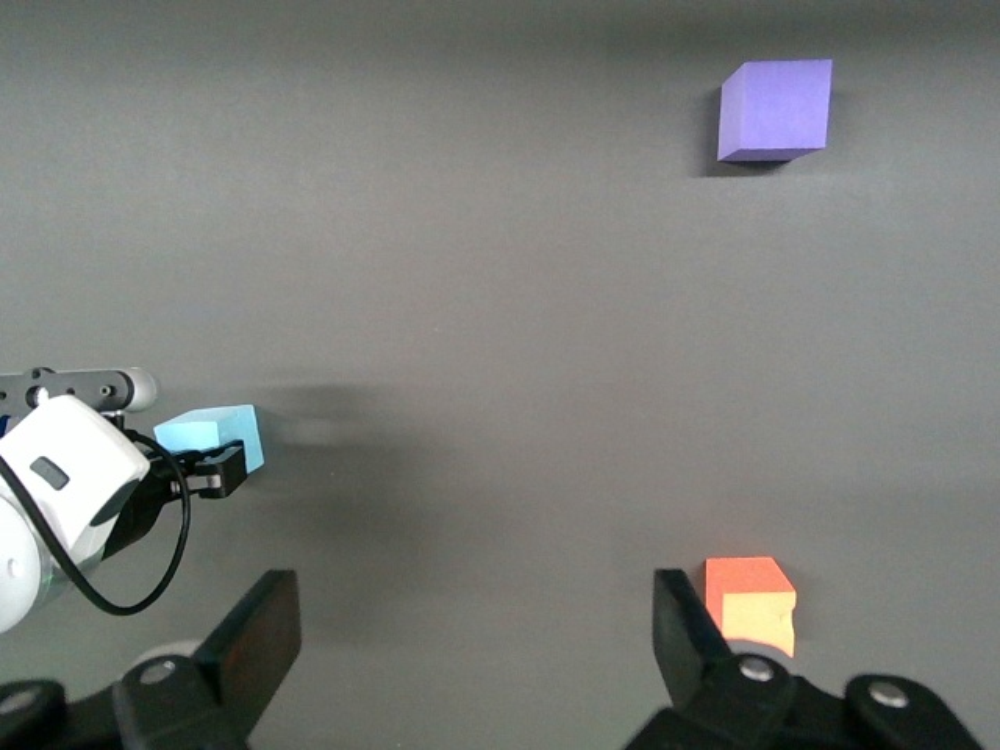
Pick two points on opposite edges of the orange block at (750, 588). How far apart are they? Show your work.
True size ~ 7.4 cm
Opposite edges: (750, 557), (750, 642)
Size in pixels = 642 - 557 = 85 px
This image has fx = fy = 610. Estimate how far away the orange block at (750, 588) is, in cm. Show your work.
Distance from the camera = focal length * true size / size in pixels = 610 * 7.4 / 85 = 53.1 cm
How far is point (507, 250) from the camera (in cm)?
52.1
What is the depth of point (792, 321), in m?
0.52
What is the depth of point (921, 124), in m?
0.48
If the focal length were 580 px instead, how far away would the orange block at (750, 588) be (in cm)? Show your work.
Distance from the camera = focal length * true size / size in pixels = 580 * 7.4 / 85 = 50.5 cm
